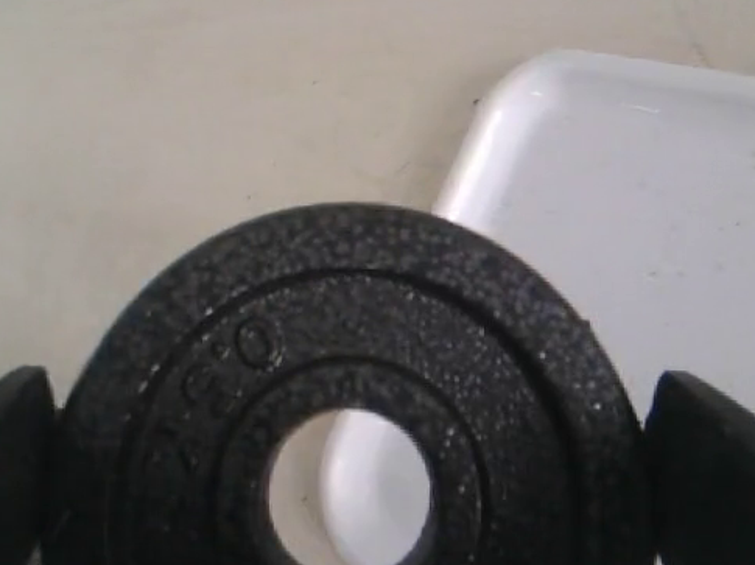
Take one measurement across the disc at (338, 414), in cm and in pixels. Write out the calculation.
Actual span ≈ 7.8 cm
Edges: (63, 414), (632, 414)
Span in the image = 632 - 63 = 569 px
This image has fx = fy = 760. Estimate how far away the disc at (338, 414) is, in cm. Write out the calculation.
Depth = focal length * actual span / span in the image = 760 * 7.8 / 569 = 10.4 cm
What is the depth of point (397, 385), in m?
0.106
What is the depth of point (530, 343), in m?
0.107
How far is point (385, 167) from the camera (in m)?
0.332
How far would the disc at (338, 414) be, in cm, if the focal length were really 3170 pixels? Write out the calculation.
Depth = focal length * actual span / span in the image = 3170 * 7.8 / 569 = 43.5 cm
